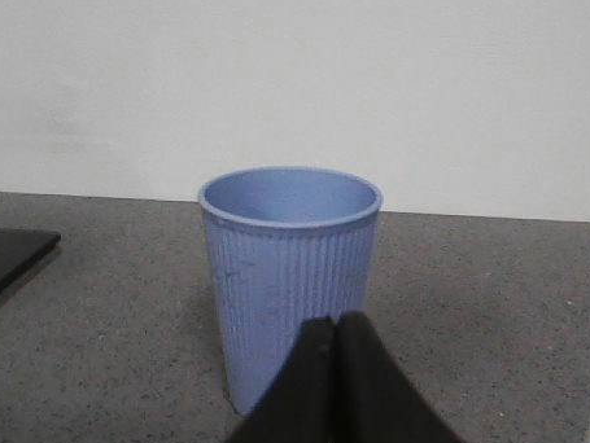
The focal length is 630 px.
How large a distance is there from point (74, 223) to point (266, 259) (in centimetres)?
32.6

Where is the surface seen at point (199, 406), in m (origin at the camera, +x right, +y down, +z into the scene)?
(-0.046, 0.089, 0.317)

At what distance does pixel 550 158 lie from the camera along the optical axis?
0.541m

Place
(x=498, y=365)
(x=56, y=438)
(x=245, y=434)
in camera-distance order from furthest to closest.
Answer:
(x=498, y=365)
(x=56, y=438)
(x=245, y=434)

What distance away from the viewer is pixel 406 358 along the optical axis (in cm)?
35.5

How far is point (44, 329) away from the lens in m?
0.383

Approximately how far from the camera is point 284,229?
248mm

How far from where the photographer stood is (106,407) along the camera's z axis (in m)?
0.316

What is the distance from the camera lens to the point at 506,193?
561 mm

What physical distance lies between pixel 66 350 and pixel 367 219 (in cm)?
19.5

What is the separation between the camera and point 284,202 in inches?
12.80

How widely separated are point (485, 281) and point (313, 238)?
237 millimetres

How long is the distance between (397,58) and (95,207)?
0.955ft

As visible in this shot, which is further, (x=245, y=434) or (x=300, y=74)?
(x=300, y=74)

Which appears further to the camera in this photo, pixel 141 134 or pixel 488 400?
pixel 141 134

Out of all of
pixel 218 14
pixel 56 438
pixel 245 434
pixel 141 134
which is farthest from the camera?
pixel 141 134

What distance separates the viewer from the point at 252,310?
27.1 cm

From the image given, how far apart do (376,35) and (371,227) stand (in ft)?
0.995

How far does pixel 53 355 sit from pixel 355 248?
0.190 meters

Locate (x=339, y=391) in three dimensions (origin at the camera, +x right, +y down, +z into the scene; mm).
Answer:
(6, 24, 91)

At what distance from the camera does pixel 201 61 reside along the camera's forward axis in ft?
1.812

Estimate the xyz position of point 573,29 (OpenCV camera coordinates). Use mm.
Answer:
(226, -156, 496)

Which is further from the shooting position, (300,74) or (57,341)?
(300,74)
